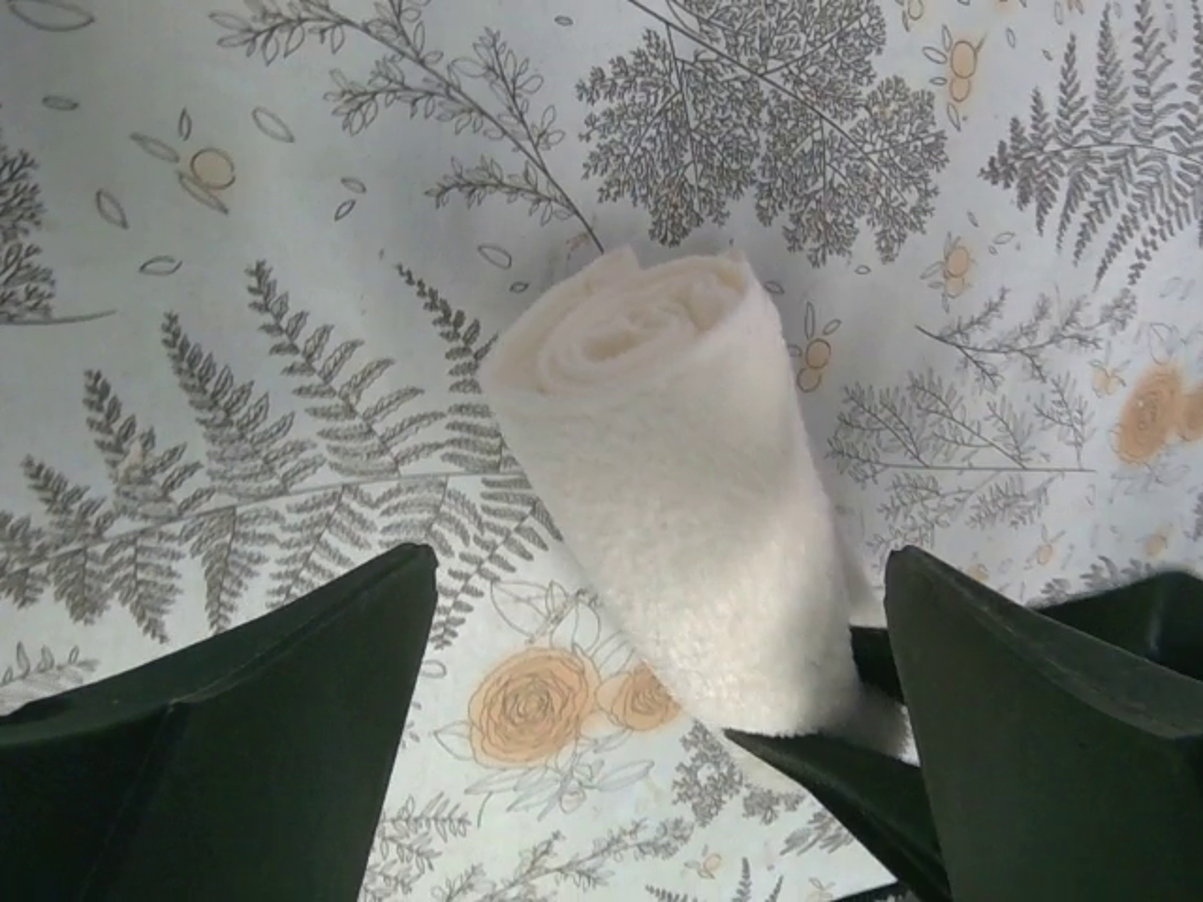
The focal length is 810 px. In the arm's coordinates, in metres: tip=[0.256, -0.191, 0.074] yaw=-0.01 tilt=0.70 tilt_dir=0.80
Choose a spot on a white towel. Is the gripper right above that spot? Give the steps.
White towel: at (638, 389)
Spot straight below the gripper: (588, 502)
Offset right in the image ≈ 0.009 m
Offset up in the image ≈ 0.026 m
Image right, in the arm's axes = (cos(yaw), sin(yaw)) = (cos(-0.01), sin(-0.01)) = (1.000, -0.010)
Image up, in the arm's axes = (-sin(yaw), cos(yaw)) = (0.010, 1.000)
Move = offset right * image right + offset up * image up = 0.009 * (1.000, -0.010) + 0.026 * (0.010, 1.000) = (0.009, 0.026) m
New position = tip + move = (0.256, -0.191) + (0.009, 0.026) = (0.265, -0.165) m
Distance to move = sqrt(0.009^2 + 0.026^2) = 0.028 m
Lined up (within 0.02 m)? 0.028 >= 0.02, so no
